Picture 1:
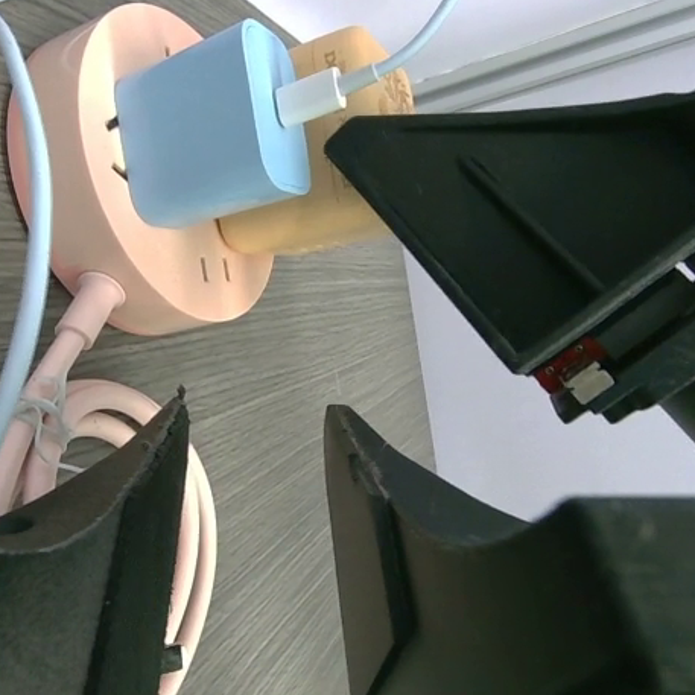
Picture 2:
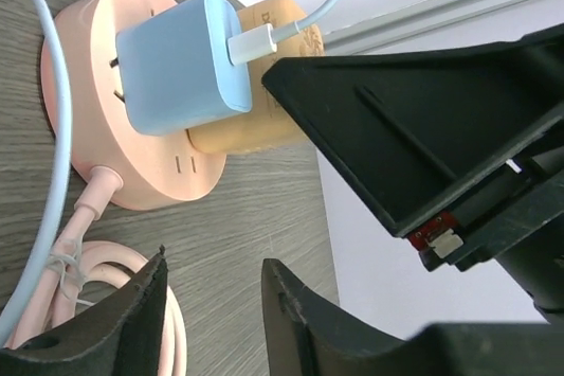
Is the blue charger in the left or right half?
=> left
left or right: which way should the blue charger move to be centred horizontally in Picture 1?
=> right
